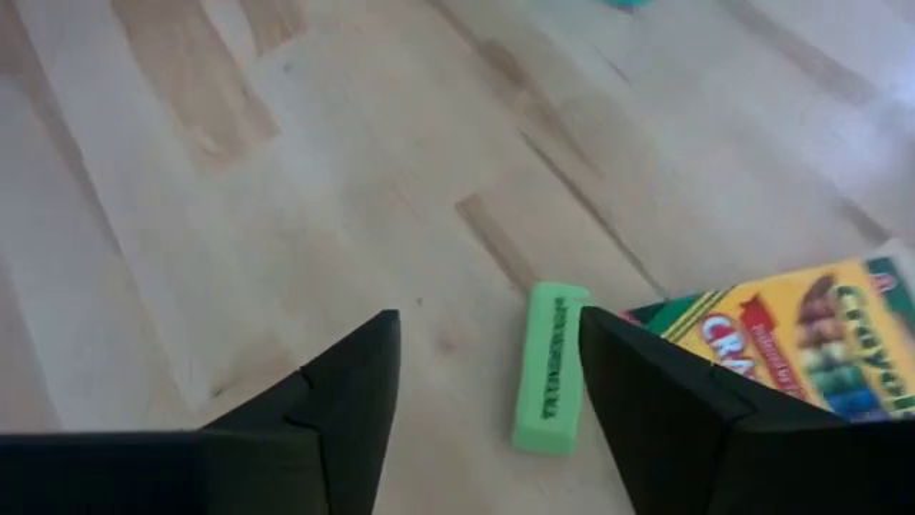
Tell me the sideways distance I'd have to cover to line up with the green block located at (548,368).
right by 2.2 centimeters
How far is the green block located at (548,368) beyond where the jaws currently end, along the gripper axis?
4.3 centimeters
